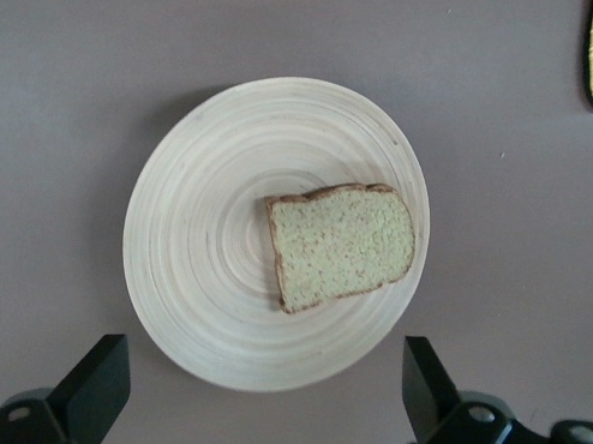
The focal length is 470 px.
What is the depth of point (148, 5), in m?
0.40
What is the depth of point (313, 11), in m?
0.45
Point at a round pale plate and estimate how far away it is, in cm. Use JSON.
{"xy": [263, 139], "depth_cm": 43.2}
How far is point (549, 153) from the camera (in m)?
0.58
